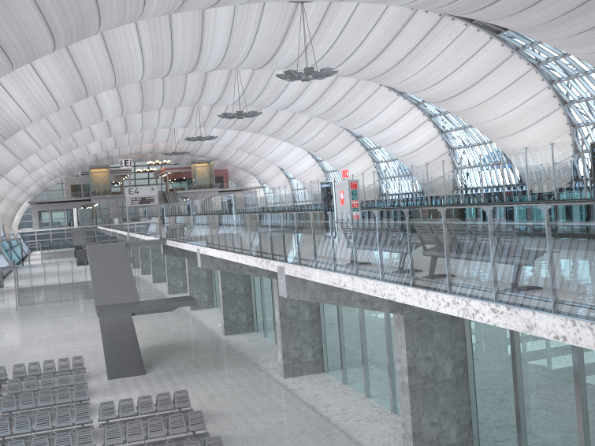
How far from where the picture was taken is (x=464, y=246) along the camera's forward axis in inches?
322

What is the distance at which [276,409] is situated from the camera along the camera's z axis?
70.8 feet

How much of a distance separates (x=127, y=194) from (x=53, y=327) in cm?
1235

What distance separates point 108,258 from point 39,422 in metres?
11.5

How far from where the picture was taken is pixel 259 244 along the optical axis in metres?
16.9

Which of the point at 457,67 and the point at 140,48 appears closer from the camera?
the point at 140,48

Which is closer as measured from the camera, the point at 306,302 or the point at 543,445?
the point at 543,445

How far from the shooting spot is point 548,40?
42.4 m

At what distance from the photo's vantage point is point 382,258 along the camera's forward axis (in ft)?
34.0

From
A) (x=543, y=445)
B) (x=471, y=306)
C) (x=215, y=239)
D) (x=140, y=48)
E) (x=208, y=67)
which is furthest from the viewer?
(x=208, y=67)

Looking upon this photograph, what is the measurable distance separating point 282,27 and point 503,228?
41.8 m

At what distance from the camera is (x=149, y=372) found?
27.8 meters

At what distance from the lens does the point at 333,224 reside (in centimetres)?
1212

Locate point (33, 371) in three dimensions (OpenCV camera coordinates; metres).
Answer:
(-10.06, 5.65, 26.86)

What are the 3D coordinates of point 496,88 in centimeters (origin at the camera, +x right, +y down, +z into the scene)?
(1558, -1050, 5428)

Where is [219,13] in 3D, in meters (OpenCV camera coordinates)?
(-4.98, -13.40, 44.12)

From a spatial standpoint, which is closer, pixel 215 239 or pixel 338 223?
pixel 338 223

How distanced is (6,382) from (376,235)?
20837mm

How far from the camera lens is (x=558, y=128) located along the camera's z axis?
56.1 meters

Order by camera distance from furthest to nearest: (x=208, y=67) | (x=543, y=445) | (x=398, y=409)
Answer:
(x=208, y=67) → (x=398, y=409) → (x=543, y=445)

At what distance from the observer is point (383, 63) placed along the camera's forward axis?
52879mm

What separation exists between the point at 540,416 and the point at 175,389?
14171mm

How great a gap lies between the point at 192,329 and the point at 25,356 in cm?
827
